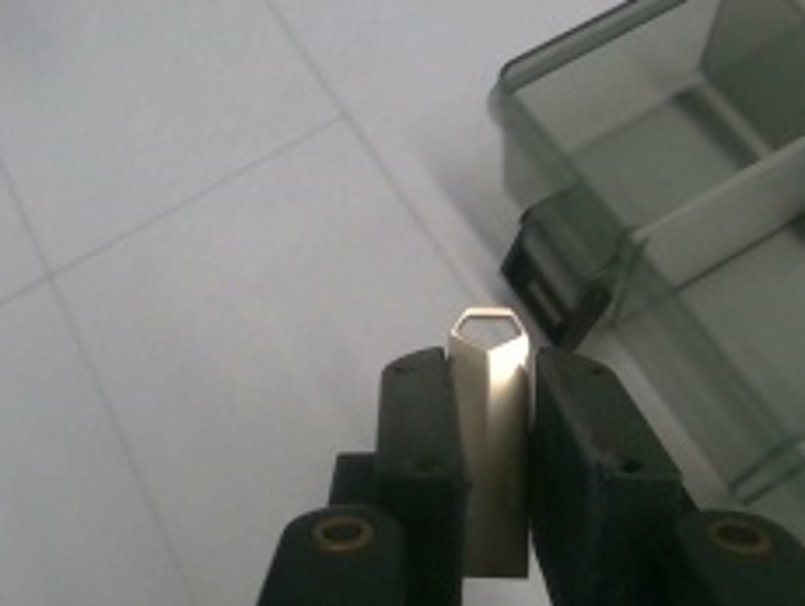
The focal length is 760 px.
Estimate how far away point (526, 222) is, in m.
0.162
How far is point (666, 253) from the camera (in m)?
0.156
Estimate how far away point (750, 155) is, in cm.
19.5
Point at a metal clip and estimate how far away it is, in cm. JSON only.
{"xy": [488, 432], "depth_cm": 9.1}
